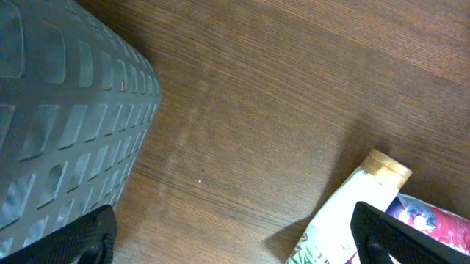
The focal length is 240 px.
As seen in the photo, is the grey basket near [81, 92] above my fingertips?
Yes.
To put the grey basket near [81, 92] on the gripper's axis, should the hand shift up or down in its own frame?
Up.
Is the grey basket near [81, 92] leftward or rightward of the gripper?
Left.
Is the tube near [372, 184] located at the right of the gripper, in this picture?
Yes.
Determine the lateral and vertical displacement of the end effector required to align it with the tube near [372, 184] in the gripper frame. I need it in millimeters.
Right by 156 millimeters, down by 99 millimeters.
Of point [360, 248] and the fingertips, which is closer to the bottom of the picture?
Point [360, 248].
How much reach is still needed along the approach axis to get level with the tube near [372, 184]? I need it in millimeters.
Roughly 145 millimeters.
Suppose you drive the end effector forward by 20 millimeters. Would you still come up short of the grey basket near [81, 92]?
Yes.
